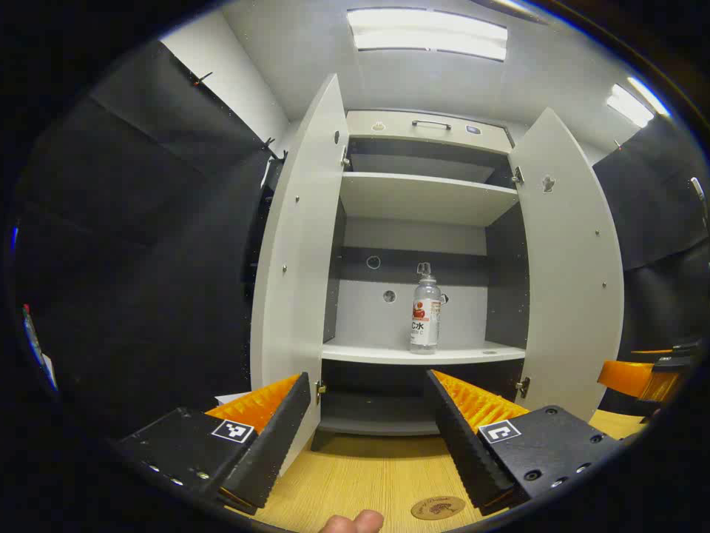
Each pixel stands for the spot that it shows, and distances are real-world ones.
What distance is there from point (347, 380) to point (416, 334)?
325 millimetres

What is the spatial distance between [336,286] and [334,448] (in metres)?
0.50

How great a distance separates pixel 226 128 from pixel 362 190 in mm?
690

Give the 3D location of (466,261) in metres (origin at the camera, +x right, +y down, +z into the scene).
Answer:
(0.343, -0.018, 0.686)

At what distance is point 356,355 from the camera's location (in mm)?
418

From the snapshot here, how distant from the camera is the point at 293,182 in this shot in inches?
9.08

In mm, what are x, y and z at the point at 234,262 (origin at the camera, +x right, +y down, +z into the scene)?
(-480, -20, 870)

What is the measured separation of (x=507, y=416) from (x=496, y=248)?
0.67 metres

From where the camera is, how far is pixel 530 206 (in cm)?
42.1

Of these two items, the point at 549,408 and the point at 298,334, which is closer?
the point at 549,408

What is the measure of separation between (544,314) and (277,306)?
1.554 feet

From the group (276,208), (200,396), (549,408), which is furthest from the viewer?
(200,396)

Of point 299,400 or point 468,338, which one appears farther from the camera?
point 468,338

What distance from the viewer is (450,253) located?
0.69m

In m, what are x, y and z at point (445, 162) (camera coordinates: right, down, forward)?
(0.261, -0.353, 0.612)

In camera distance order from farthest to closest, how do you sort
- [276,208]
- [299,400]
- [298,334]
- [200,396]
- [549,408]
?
[200,396]
[298,334]
[276,208]
[299,400]
[549,408]

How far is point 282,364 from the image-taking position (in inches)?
8.83

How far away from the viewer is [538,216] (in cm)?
39.2

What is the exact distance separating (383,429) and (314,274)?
15.57 inches

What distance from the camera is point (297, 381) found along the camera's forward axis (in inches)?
5.29

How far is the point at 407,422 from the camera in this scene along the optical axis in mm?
427

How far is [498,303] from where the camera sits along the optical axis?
580mm

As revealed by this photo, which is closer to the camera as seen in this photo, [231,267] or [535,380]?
[535,380]
